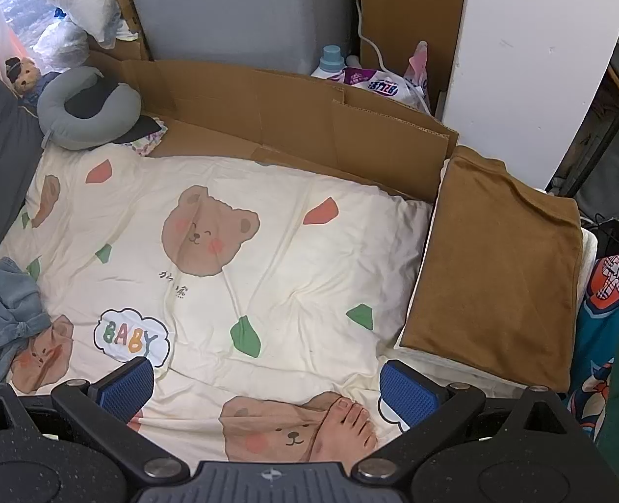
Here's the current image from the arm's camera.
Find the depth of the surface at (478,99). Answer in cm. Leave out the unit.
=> 52.2
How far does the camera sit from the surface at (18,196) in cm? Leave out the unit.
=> 71.4
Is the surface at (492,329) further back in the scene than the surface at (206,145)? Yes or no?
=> No
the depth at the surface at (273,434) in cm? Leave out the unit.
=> 51.0
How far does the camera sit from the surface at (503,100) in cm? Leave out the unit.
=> 49.7
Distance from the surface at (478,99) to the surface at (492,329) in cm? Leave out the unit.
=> 36.7
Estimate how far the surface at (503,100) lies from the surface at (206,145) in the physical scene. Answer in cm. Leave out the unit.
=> 68.3
